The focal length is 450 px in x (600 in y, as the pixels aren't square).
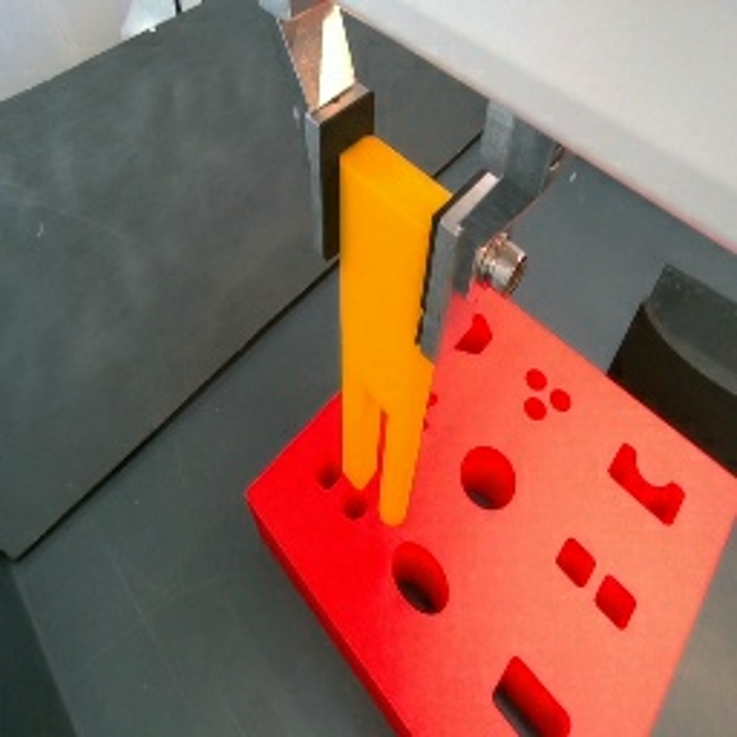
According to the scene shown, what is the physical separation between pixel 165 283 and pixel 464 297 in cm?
31.1

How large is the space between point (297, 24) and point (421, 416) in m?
0.106

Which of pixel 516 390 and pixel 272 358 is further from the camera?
pixel 272 358

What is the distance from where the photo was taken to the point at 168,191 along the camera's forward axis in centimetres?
36.6

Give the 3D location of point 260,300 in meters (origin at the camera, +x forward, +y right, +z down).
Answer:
(0.403, -0.089, -0.048)

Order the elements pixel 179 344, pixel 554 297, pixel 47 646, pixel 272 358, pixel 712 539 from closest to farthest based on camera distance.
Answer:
pixel 712 539, pixel 47 646, pixel 179 344, pixel 272 358, pixel 554 297

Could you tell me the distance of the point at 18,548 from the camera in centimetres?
31.3

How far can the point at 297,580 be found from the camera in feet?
0.908

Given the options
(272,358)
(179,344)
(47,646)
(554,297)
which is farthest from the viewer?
(554,297)

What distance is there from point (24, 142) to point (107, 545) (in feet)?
0.735

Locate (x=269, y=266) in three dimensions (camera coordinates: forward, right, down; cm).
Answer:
(40.9, -8.2, -7.2)

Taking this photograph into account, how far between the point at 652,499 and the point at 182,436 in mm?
342

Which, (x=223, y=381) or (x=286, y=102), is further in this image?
(x=286, y=102)

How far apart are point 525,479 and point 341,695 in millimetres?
152

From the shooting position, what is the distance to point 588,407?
0.310 meters

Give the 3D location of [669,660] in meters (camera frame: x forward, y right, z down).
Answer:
(0.235, 0.163, 0.114)

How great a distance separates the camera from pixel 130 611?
30.1 centimetres

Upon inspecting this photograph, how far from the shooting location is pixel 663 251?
1.493 feet

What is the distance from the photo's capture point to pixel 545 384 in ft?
1.059

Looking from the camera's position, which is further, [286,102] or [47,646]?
[286,102]

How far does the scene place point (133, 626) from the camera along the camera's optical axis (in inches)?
11.67

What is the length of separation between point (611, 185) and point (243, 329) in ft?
1.395

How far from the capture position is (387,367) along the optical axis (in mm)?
160
